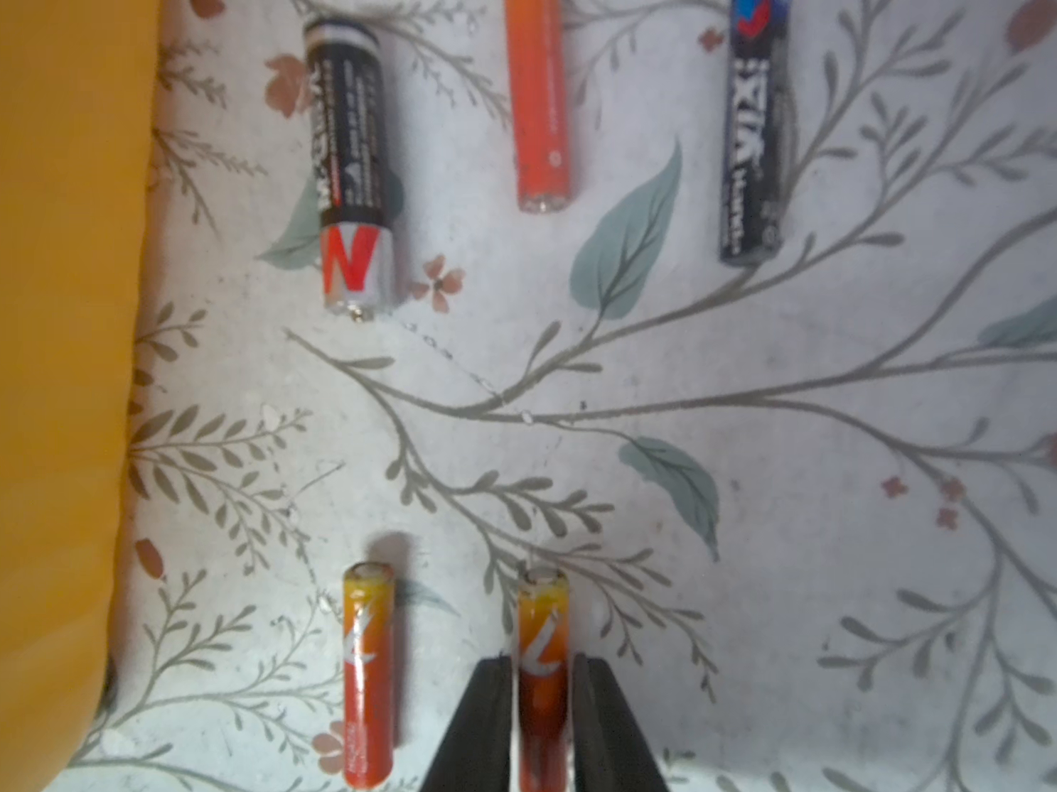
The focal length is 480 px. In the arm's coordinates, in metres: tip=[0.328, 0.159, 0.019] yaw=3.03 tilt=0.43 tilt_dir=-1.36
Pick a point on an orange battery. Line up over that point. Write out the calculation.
Orange battery: pixel (542, 619)
Where the gripper would land: (543, 689)
Gap right in the image ≈ 0.000 m
Gap up in the image ≈ 0.015 m
Image right, in the arm's axes = (cos(yaw), sin(yaw)) = (cos(3.03), sin(3.03)) = (-0.994, 0.111)
Image up, in the arm's axes = (-sin(yaw), cos(yaw)) = (-0.111, -0.994)
Move = gap right · image right + gap up · image up = 0.000 · (-0.994, 0.111) + 0.015 · (-0.111, -0.994) = (-0.002, -0.015) m
New position = tip + move = (0.328, 0.159) + (-0.002, -0.015) = (0.326, 0.144) m
Length of the move = √((-0.002)² + (-0.015)²) = 0.015 m
Lined up before moving (within 0.02 m)? 0.015 < 0.02, so yes
